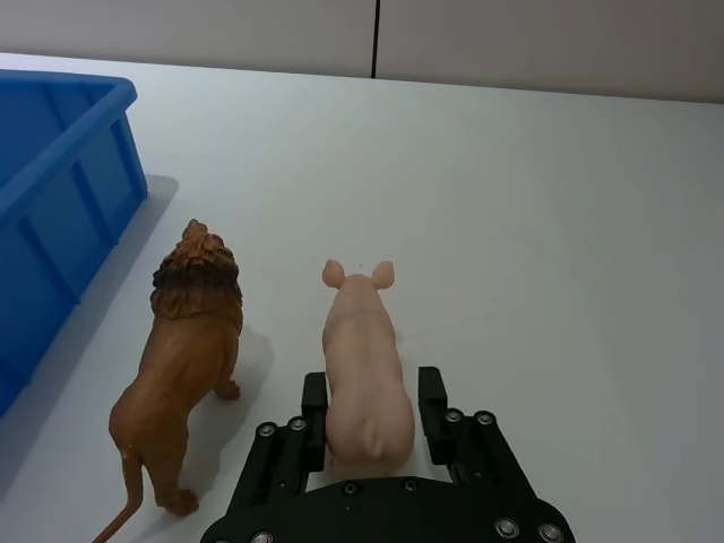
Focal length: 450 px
distance from the surface at (227, 470) to the surface at (652, 155)? Report lengths in meters. Number only. 0.401
how far apart the pink pig located at (360, 352) and the table located at (543, 226)
Report lengths in meters. Number only. 0.195
I'd like to know the distance between the surface at (104, 345) and the surface at (585, 456). Report lengths in meters. Number only. 0.222
